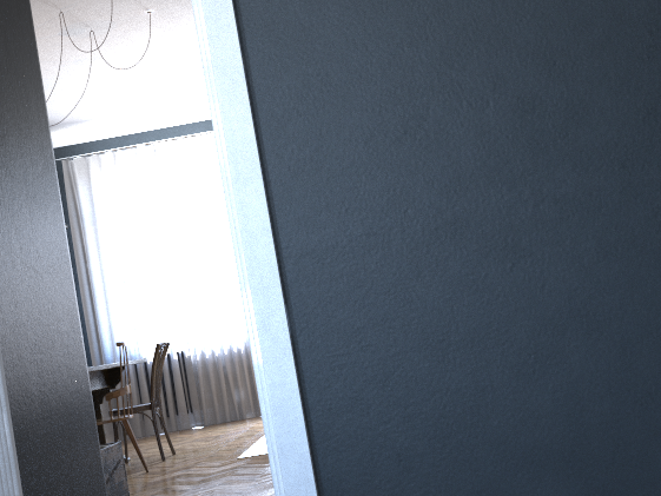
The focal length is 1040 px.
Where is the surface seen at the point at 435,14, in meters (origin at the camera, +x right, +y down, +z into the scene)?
(0.25, -0.56, 2.52)

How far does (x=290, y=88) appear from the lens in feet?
8.30

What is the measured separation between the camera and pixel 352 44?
8.29 ft

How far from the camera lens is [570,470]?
7.95 feet

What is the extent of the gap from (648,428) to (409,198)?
0.78 m

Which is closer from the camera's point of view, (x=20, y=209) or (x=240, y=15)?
(x=240, y=15)

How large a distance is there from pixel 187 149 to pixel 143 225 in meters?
0.86

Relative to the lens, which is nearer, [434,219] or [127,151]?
[434,219]

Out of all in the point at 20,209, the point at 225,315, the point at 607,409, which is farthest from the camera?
the point at 225,315

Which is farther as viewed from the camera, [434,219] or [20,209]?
[20,209]

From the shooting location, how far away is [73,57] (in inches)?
306

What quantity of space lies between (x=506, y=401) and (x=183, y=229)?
7.92 metres

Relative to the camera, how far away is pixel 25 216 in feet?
13.8

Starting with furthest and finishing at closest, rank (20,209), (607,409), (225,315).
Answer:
(225,315)
(20,209)
(607,409)

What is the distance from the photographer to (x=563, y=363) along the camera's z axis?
2440 millimetres

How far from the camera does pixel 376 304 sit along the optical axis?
2480 mm

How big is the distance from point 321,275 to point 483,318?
0.40 metres

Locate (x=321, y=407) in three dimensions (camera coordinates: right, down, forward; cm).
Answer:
(-2, 38, 247)

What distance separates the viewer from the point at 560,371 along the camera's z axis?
2440mm

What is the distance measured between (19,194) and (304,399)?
7.03ft

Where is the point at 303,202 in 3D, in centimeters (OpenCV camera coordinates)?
(-6, -11, 251)

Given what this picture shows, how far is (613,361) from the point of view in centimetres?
243

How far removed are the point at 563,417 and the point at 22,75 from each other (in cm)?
299
